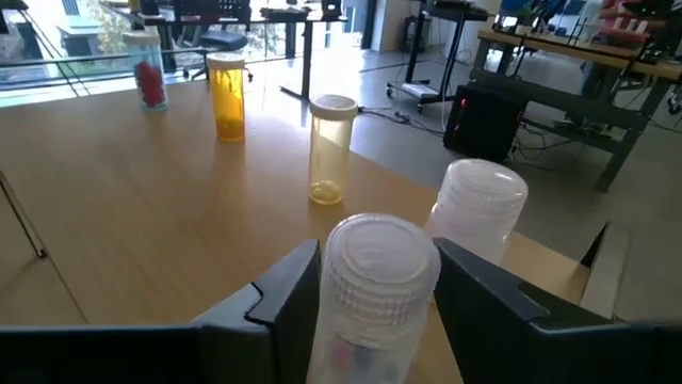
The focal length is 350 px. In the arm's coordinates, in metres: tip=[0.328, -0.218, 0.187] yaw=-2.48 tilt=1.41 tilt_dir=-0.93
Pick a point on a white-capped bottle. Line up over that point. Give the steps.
White-capped bottle: at (375, 280)
Where the gripper would land: (381, 250)
Offset right in the picture ≈ -0.004 m
Offset up in the picture ≈ -0.022 m
Picture right, in the arm's axes = (cos(yaw), sin(yaw)) = (cos(-2.48), sin(-2.48)) = (-0.789, -0.614)
Picture up, in the arm's axes = (-sin(yaw), cos(yaw)) = (0.614, -0.789)
Move = offset right × picture right + offset up × picture up = -0.004 × (-0.789, -0.614) + (-0.022) × (0.614, -0.789) = (-0.010, 0.020) m
Goal = tip + move = (0.328, -0.218) + (-0.010, 0.020) = (0.318, -0.198) m
Length of the move = √((-0.010)² + 0.020²) = 0.022 m
Lined up to begin with (within 0.02 m)? 0.022 ≥ 0.02, so no
